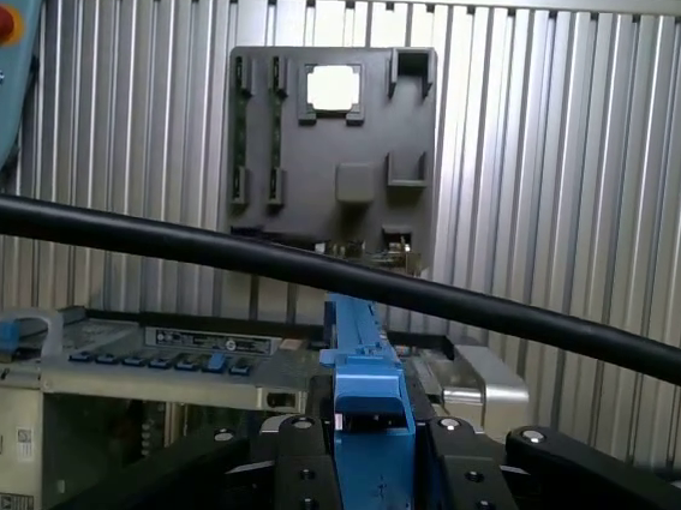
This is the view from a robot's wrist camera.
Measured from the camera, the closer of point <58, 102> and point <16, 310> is point <16, 310>.
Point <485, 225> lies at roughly 48 centimetres from the camera.
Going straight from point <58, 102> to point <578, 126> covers 53 centimetres.
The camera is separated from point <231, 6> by 48 centimetres.
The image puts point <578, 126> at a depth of 47 centimetres.
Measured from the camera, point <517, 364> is 48 centimetres away.
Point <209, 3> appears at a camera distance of 48 centimetres.
